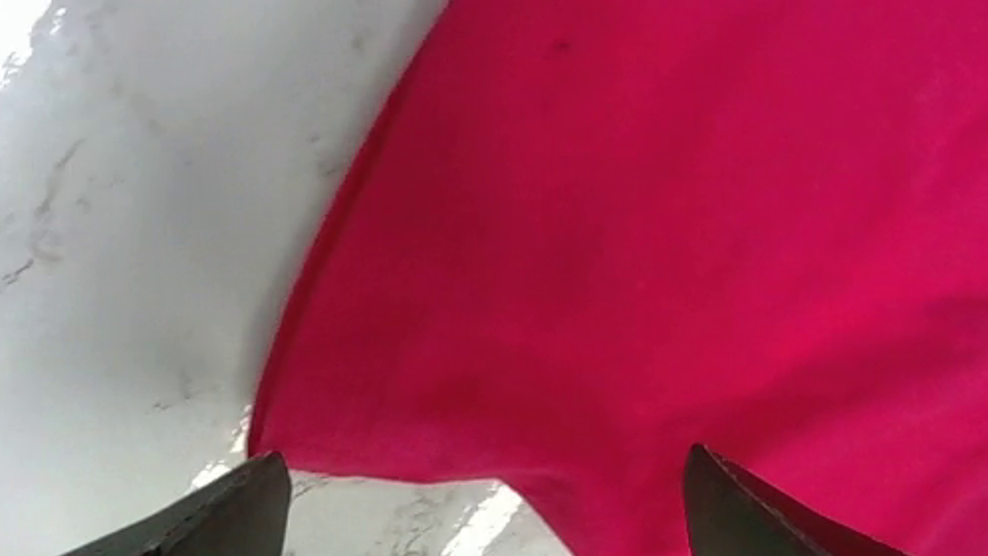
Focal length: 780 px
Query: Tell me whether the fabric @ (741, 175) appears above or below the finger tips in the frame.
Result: above
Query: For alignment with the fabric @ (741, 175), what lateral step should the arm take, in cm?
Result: right: 6.2
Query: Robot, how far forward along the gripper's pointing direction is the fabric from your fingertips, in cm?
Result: 7.3
